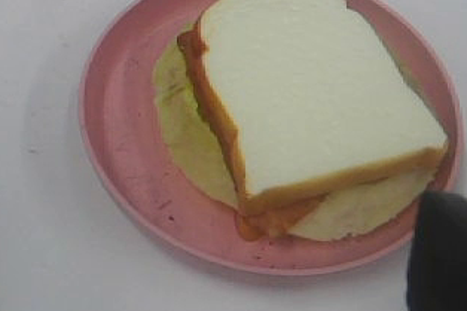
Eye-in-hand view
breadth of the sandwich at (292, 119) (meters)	0.12
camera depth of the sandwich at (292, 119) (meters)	0.37
